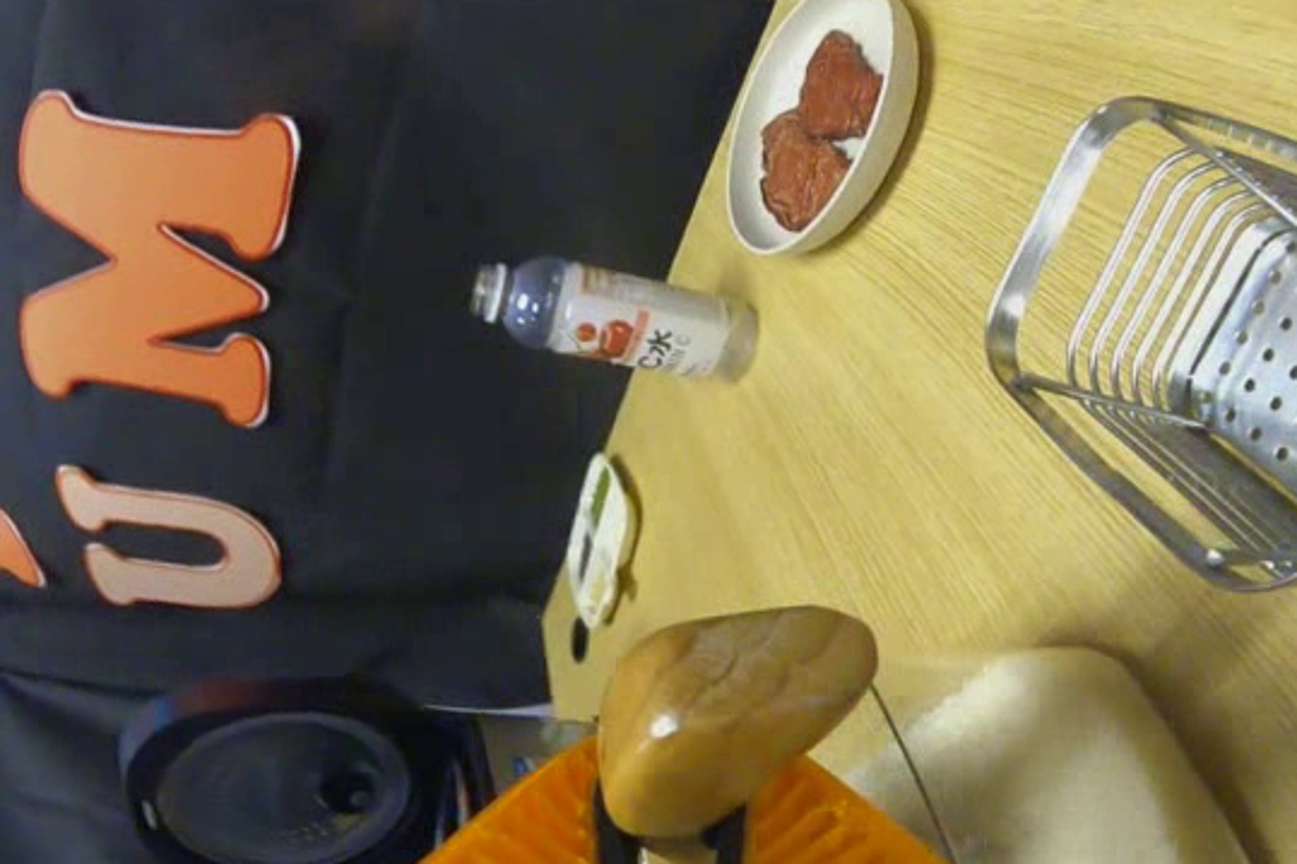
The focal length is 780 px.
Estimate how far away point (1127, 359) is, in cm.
22.9
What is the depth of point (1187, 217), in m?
0.201
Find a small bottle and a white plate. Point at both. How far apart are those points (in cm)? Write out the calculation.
Small bottle: at (573, 311), depth: about 47.4 cm
White plate: at (853, 10), depth: about 42.0 cm
Difference across the image: about 27.4 cm
Depth difference = 47.4 - 42.0 = 5.4 cm
Distance = sqrt(difference across the image^2 + depth difference^2) = sqrt(27.4^2 + 5.4^2) = 27.9 cm
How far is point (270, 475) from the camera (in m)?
0.814
